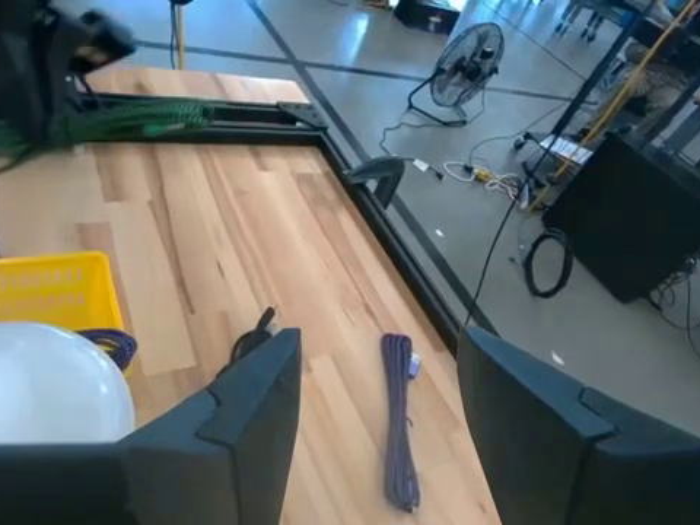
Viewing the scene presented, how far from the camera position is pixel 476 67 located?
120.39 inches

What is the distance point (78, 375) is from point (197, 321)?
9.29 inches

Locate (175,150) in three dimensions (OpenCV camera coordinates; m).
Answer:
(-0.212, -0.136, 0.572)

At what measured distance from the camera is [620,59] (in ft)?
10.077

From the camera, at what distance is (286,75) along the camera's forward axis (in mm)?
2848

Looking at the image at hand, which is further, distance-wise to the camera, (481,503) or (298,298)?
(298,298)

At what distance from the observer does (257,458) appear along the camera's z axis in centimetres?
6.6

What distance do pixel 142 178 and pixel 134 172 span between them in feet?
0.036

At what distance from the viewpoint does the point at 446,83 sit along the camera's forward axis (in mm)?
3101

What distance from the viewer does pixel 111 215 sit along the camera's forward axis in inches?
18.39

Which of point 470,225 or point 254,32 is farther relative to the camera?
point 254,32

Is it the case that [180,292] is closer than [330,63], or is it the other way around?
[180,292]

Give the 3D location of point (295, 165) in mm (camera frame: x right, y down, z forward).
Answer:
(-74, -130, 638)

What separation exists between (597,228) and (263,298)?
92.75 inches

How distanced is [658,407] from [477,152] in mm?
1728

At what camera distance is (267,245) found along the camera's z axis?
1.690 ft

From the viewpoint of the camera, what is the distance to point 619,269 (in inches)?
92.76
